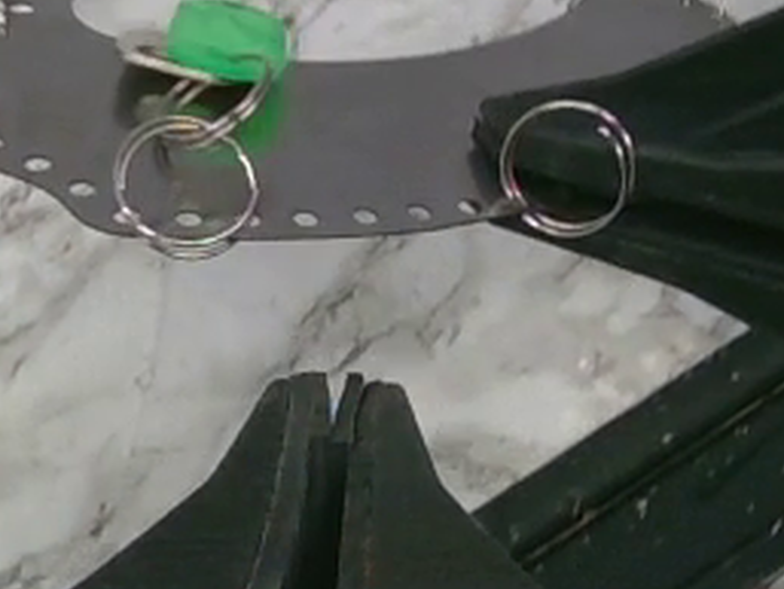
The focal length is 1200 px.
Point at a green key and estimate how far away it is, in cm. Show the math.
Pixel: (236, 41)
Edges: (171, 20), (289, 62)
Size in pixels = √((289 - 171)² + (62 - 20)²) = 125 px
True size ≈ 2.3 cm
Depth = focal length × true size / size in pixels = 1200 × 2.3 / 125 = 22.1 cm
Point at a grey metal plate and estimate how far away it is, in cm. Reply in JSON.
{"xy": [364, 148], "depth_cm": 21.2}
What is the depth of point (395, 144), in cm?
21.4
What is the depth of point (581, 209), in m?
0.210
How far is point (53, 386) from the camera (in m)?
0.467
